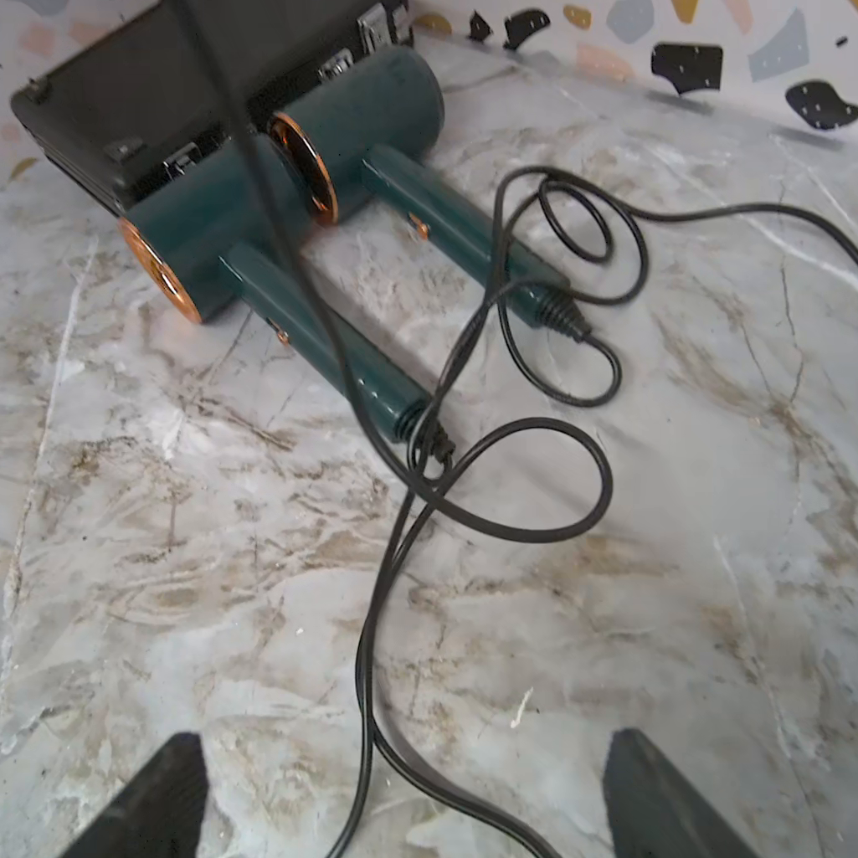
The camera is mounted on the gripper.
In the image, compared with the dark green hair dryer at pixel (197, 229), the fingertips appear lower.
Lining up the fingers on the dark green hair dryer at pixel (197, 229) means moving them 132 millimetres left and 41 millimetres up.
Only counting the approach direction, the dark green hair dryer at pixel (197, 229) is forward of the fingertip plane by 301 millimetres.
